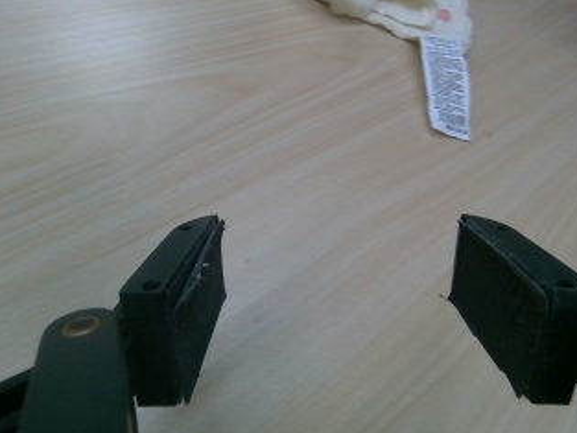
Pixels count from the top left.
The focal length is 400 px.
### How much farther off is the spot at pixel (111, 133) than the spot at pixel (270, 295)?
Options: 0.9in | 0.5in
0.9in

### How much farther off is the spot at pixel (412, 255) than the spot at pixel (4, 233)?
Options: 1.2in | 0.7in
1.2in

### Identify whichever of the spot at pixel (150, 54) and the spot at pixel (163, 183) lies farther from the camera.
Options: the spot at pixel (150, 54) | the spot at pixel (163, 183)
the spot at pixel (150, 54)

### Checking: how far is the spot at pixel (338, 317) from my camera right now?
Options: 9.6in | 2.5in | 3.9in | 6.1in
6.1in

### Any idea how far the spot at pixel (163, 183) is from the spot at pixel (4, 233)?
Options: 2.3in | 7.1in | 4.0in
2.3in

